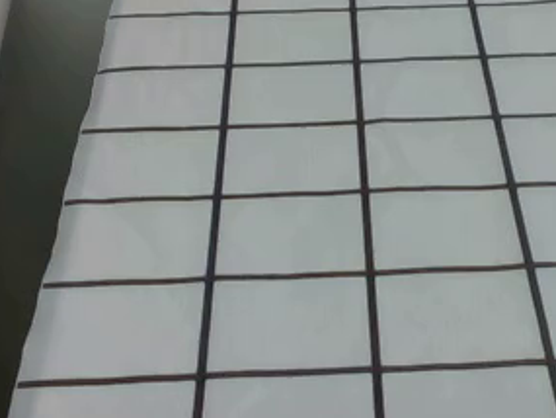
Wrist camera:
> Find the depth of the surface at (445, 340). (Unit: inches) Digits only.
8.9
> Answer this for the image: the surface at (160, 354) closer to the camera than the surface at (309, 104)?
Yes.
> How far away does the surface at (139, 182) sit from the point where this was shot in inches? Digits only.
10.3
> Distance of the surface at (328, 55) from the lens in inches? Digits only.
11.4
